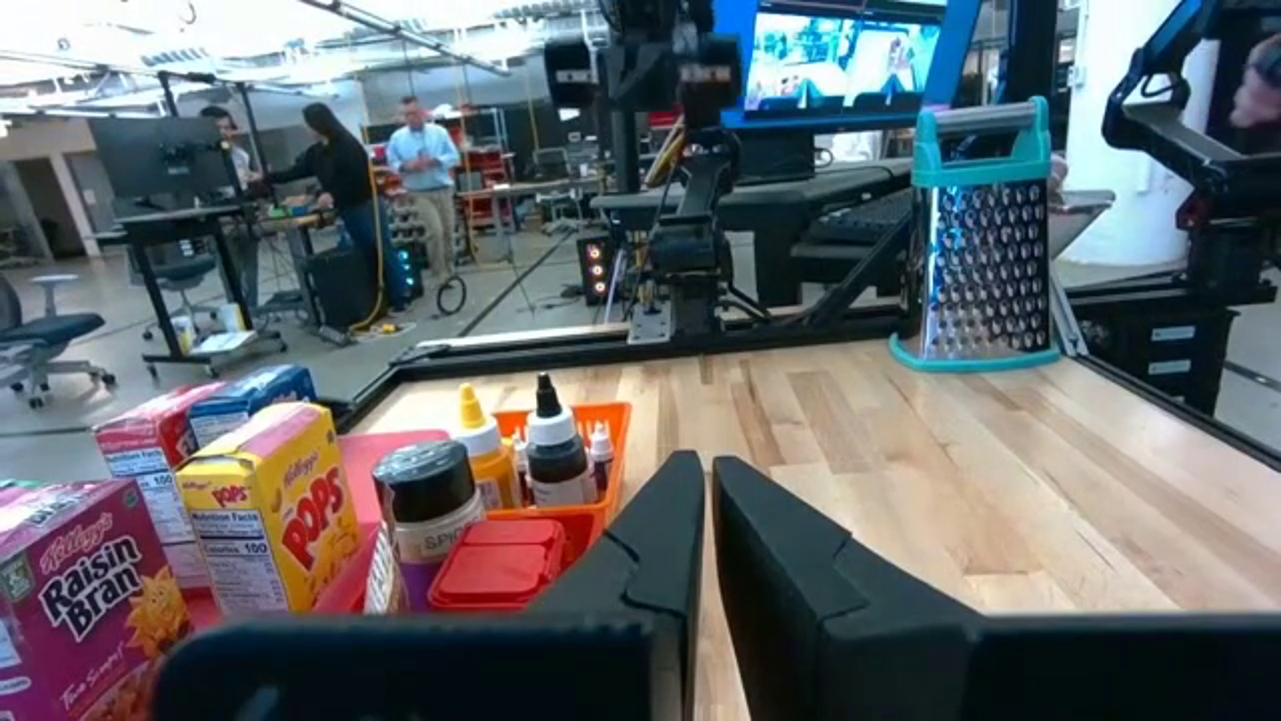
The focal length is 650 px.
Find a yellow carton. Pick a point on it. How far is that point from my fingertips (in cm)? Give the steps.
Where the fingertips would meet: pixel (706, 481), depth ~ 11.0 cm
Yellow carton: pixel (261, 481), depth ~ 30.0 cm
Forward = object depth - fingertip depth = 30.0 - 11.0 = 19.0 cm
Right of the fingertips ~ -19.0 cm
Down from the fingertips ~ 3.4 cm
Distance = sqrt(forward**2 + right**2 + down**2) = sqrt(19.0**2 + (-19.0)**2 + 3.4**2) = 27.1 cm
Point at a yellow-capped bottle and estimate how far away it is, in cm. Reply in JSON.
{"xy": [491, 451], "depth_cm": 37.1}
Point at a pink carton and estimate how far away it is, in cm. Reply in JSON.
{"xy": [91, 599], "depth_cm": 27.2}
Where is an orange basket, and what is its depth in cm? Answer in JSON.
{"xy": [611, 413], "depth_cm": 48.7}
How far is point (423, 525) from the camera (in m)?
0.273
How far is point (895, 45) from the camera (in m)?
1.060
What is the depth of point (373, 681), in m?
0.035
